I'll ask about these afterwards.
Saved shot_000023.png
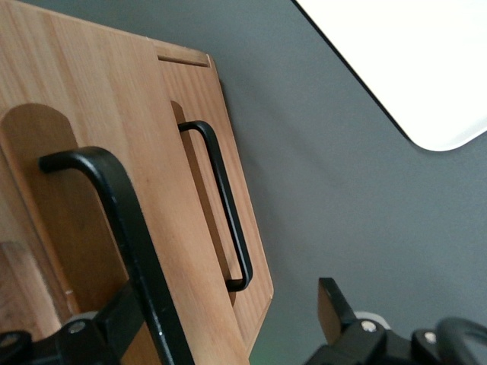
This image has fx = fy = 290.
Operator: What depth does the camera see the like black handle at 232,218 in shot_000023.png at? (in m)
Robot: 0.266
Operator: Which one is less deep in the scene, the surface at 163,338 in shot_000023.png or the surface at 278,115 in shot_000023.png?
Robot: surface at 163,338 in shot_000023.png
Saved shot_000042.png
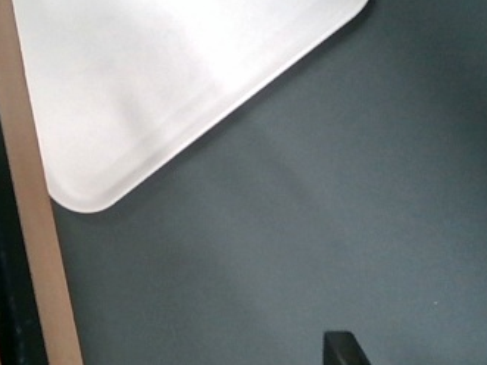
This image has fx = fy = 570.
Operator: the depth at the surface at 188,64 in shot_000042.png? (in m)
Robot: 0.382
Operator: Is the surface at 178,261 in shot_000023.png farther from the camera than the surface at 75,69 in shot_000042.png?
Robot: no
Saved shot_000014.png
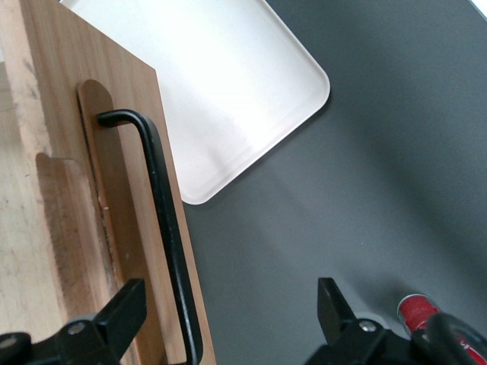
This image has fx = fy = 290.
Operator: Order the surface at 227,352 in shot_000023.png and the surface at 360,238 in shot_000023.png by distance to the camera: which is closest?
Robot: surface at 227,352 in shot_000023.png
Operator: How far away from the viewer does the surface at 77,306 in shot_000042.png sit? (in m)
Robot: 0.420
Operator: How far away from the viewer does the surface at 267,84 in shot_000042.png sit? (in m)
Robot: 0.381
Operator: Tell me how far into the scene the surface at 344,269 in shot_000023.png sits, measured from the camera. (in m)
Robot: 0.385
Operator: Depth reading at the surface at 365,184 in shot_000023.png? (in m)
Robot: 0.346
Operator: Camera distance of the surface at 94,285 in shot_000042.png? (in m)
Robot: 0.416
